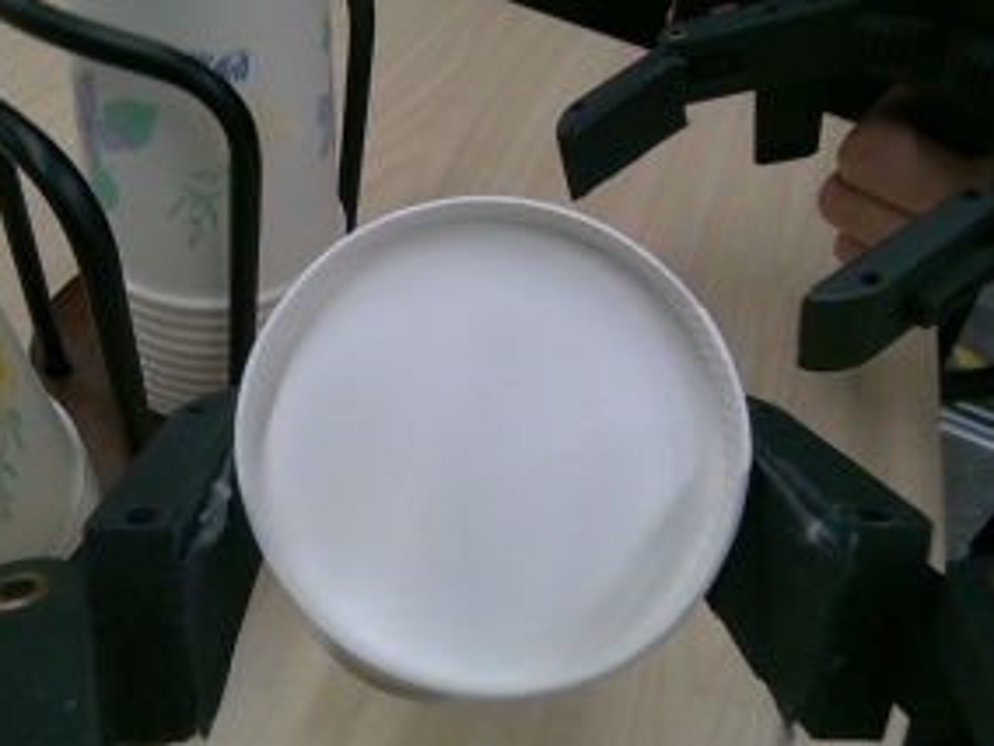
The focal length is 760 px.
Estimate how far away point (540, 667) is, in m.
0.075
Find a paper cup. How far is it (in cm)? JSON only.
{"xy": [495, 418], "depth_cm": 7.9}
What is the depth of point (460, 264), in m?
0.081
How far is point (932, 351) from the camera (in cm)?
31.8
